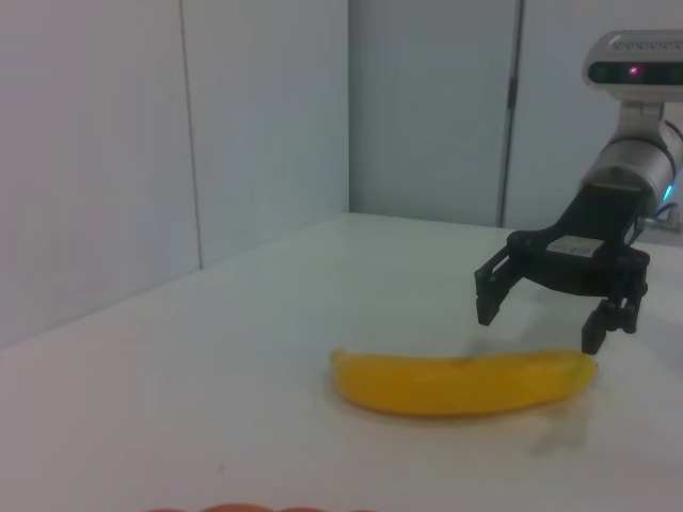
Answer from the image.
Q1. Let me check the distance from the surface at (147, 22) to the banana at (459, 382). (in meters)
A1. 0.467

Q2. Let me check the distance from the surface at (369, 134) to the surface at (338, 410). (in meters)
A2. 0.711

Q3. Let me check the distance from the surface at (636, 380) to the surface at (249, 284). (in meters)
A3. 0.397

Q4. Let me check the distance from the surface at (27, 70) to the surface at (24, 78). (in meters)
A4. 0.007

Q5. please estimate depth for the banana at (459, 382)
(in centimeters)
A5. 43.6

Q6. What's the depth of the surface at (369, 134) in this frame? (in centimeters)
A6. 108.4

